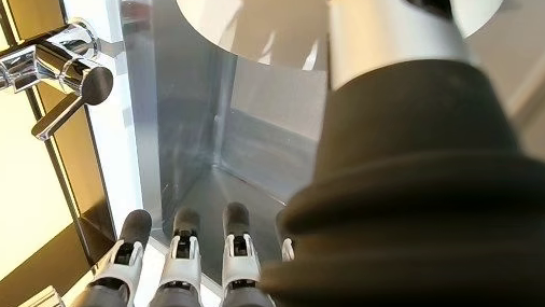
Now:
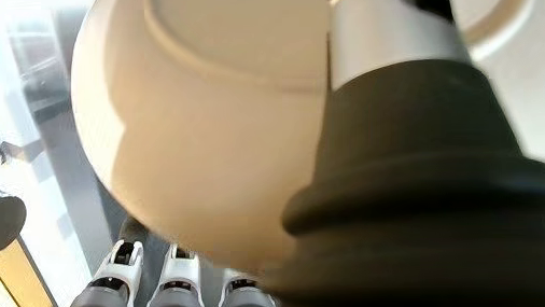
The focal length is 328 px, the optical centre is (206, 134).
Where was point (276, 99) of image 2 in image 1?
out of view
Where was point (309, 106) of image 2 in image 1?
out of view
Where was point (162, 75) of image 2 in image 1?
out of view
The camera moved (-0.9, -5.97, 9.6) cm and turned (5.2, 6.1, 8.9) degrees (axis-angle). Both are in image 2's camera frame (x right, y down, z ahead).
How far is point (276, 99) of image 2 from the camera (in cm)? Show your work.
In image 1: out of view, so can't triangulate
Depth ≈ 7.5 cm
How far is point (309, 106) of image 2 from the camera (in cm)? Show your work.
In image 1: out of view, so can't triangulate
Depth ≈ 7.3 cm
